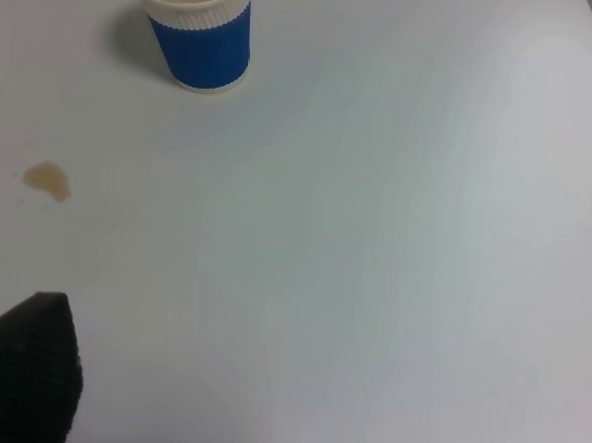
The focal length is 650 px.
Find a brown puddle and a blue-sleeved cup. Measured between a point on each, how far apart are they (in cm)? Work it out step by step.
Brown puddle: at (47, 180), depth ~ 41.0 cm
Blue-sleeved cup: at (196, 12), depth ~ 39.7 cm
Gap in the image plane ~ 14.0 cm
Depth gap = 41.0 - 39.7 = 1.3 cm
Total distance = sqrt(gap in the image plane**2 + depth gap**2) = sqrt(14.0**2 + 1.3**2) = 14.1 cm
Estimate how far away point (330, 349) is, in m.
0.346
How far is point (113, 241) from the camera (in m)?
0.384
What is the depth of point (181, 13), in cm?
39.7
